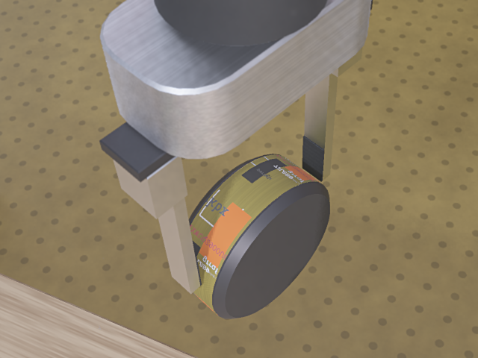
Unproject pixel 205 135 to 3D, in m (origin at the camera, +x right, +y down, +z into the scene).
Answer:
(-0.011, -0.015, 0.250)

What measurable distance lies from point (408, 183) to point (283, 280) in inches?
46.75

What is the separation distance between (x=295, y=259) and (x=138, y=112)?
0.541 feet

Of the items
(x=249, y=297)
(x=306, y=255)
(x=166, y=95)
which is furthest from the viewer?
(x=306, y=255)

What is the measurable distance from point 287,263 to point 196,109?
16.9 centimetres

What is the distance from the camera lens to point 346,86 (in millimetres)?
1735

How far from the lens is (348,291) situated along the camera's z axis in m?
1.379

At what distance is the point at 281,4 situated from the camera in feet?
0.759

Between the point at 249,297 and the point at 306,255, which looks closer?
the point at 249,297

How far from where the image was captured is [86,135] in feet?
5.462

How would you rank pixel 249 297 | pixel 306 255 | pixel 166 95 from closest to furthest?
pixel 166 95
pixel 249 297
pixel 306 255

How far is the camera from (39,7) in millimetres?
1976

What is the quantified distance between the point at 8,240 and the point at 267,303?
118.6 centimetres

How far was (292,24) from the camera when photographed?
0.240m

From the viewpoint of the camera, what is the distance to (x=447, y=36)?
1836mm

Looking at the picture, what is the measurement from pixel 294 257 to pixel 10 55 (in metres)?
1.616

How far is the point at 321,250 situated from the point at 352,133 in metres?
0.324

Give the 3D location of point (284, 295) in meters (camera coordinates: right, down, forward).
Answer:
(0.084, 0.217, 1.379)

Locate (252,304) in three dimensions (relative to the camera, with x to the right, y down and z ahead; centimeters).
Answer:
(0.7, 6.5, 38.6)

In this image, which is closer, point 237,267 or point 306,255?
point 237,267

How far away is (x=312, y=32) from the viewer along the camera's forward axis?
0.256 meters

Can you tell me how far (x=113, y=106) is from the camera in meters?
1.722
